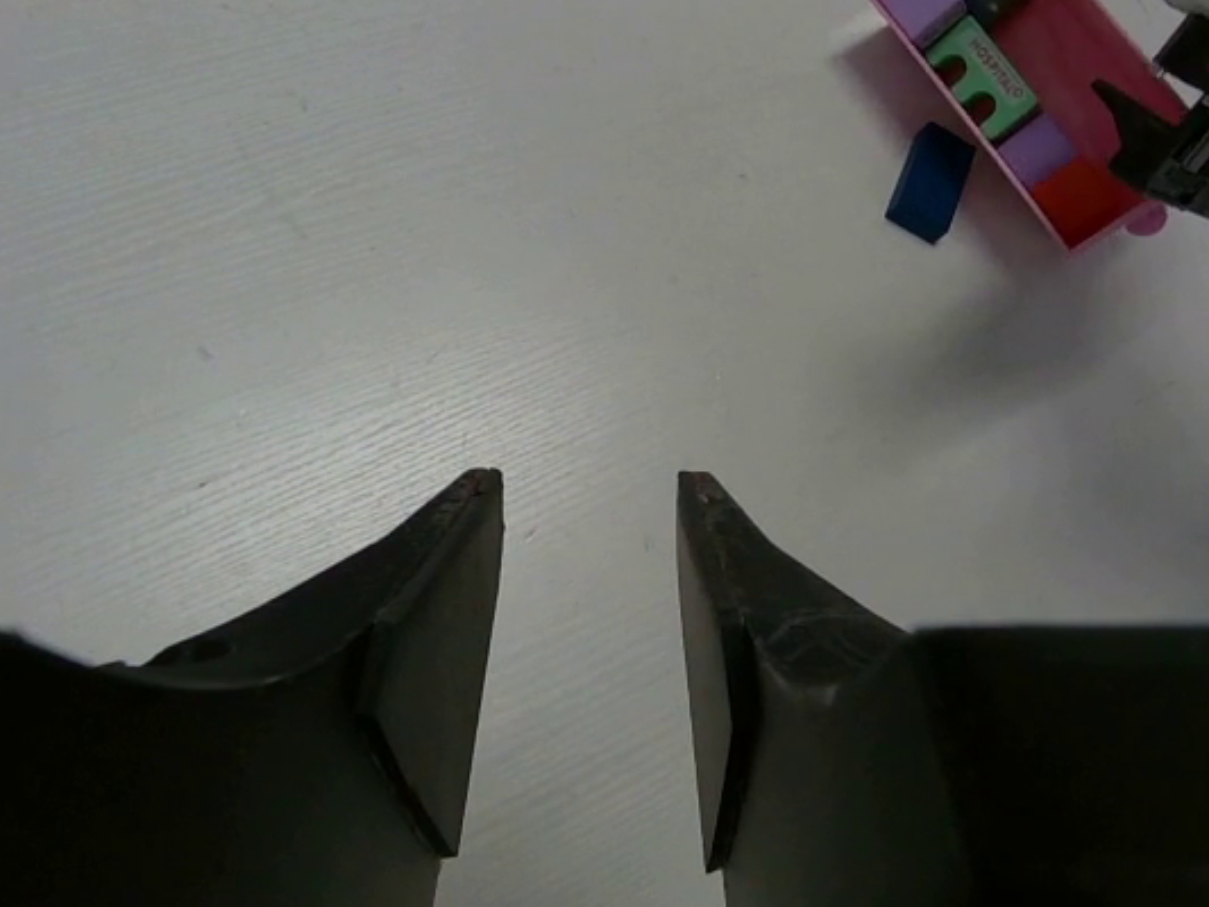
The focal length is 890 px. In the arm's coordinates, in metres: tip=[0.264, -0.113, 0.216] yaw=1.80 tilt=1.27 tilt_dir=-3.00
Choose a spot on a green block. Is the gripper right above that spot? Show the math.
Green block: pixel (976, 69)
Where the gripper would land: (454, 625)
Offset right in the image ≈ 0.237 m
Offset up in the image ≈ 0.278 m
Image right, in the arm's axes = (cos(yaw), sin(yaw)) = (cos(1.80), sin(1.80)) = (-0.227, 0.974)
Image up, in the arm's axes = (-sin(yaw), cos(yaw)) = (-0.974, -0.227)
Move = offset right × image right + offset up × image up = 0.237 × (-0.227, 0.974) + 0.278 × (-0.974, -0.227) = (-0.325, 0.168) m
Goal = tip + move = (0.264, -0.113) + (-0.325, 0.168) = (-0.061, 0.055) m
Distance to move = √((-0.325)² + 0.168²) = 0.366 m
Lined up (within 0.02 m)? 0.366 ≥ 0.02, so no
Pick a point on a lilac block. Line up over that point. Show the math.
Lilac block: pixel (1040, 148)
Where the gripper would land: (454, 625)
Offset right in the image ≈ 0.273 m
Offset up in the image ≈ 0.240 m
Image right, in the arm's axes = (cos(yaw), sin(yaw)) = (cos(1.80), sin(1.80)) = (-0.227, 0.974)
Image up, in the arm's axes = (-sin(yaw), cos(yaw)) = (-0.974, -0.227)
Move = offset right × image right + offset up × image up = 0.273 × (-0.227, 0.974) + 0.240 × (-0.974, -0.227) = (-0.296, 0.211) m
Goal = tip + move = (0.264, -0.113) + (-0.296, 0.211) = (-0.032, 0.098) m
Distance to move = √((-0.296)² + 0.211²) = 0.364 m
Lined up before the move (within 0.02 m)? 0.364 ≥ 0.02, so no
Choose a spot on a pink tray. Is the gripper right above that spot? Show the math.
Pink tray: pixel (1060, 41)
Where the gripper would land: (454, 625)
Offset right in the image ≈ 0.280 m
Offset up in the image ≈ 0.294 m
Image right, in the arm's axes = (cos(yaw), sin(yaw)) = (cos(1.80), sin(1.80)) = (-0.227, 0.974)
Image up, in the arm's axes = (-sin(yaw), cos(yaw)) = (-0.974, -0.227)
Move = offset right × image right + offset up × image up = 0.280 × (-0.227, 0.974) + 0.294 × (-0.974, -0.227) = (-0.350, 0.206) m
Goal = tip + move = (0.264, -0.113) + (-0.350, 0.206) = (-0.086, 0.093) m
Distance to move = √((-0.350)² + 0.206²) = 0.406 m
Lined up (within 0.02 m)? 0.406 ≥ 0.02, so no
